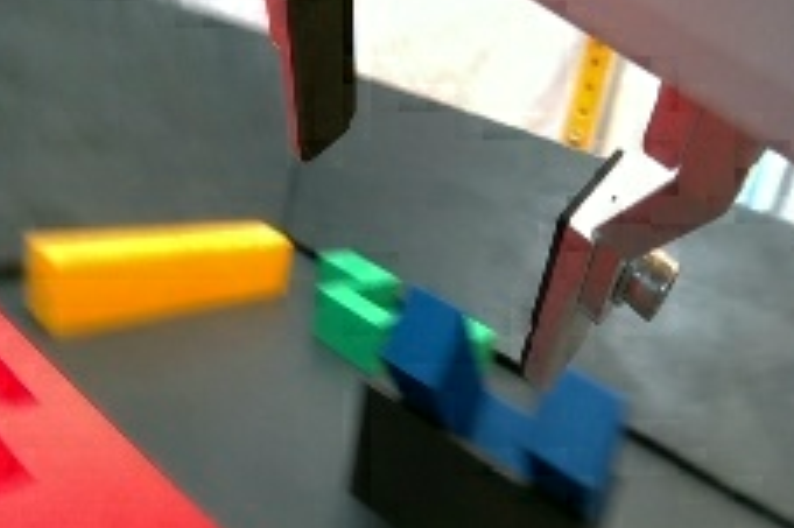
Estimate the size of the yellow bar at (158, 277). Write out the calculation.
Real size: about 19.9 cm
Opposite edges: (25, 285), (287, 271)
Size in the image = sqrt((287 - 25)^2 + (285 - 271)^2) = 262 px
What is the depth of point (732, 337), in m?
0.438
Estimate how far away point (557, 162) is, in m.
0.548
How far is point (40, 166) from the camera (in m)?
0.410
